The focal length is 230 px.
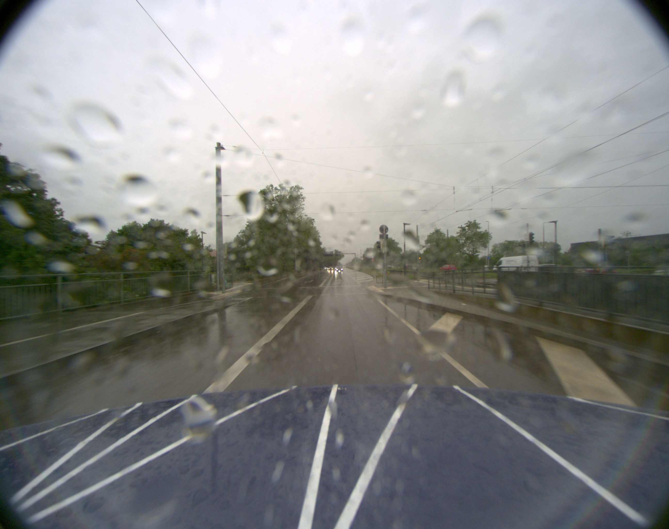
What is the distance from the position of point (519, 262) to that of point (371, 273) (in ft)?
59.0

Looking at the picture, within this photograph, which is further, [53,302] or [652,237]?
[652,237]

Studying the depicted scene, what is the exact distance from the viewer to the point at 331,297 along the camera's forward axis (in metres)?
12.7

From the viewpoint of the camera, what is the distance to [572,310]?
16.0ft

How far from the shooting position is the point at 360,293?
1334 cm

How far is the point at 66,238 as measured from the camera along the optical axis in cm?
1348

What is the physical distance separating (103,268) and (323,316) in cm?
1037

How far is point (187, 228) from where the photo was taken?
47.0 m

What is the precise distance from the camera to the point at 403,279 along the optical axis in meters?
21.0

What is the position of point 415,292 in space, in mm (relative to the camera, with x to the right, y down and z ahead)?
(4433, 1367, 13004)

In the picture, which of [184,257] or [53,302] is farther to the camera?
[184,257]

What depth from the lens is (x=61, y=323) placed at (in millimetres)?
7154

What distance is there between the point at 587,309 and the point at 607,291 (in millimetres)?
525

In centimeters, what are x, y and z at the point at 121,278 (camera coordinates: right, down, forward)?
(-1016, 56, 1112)

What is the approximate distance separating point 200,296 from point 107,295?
5.14 metres

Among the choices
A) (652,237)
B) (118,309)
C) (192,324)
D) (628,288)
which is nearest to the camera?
(628,288)

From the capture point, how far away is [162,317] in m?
7.81

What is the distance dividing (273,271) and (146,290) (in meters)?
20.6

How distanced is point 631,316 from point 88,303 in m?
14.9

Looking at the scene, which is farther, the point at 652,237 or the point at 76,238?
the point at 652,237

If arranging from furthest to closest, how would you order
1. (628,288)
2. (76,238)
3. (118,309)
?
1. (76,238)
2. (118,309)
3. (628,288)

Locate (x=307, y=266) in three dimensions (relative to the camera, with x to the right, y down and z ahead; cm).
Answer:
(-817, -27, 6862)

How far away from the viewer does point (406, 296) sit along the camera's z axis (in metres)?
11.1
